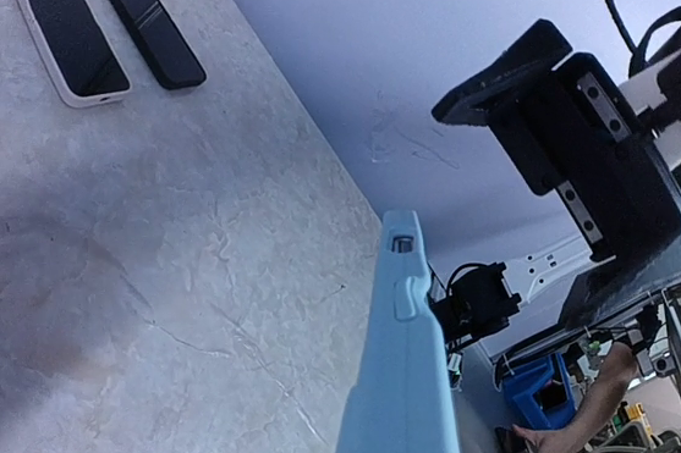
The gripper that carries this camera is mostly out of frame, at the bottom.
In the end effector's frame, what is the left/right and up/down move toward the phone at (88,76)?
I'd say 240mm left and 84mm up.
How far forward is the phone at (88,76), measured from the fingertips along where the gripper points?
237mm along the approach axis.
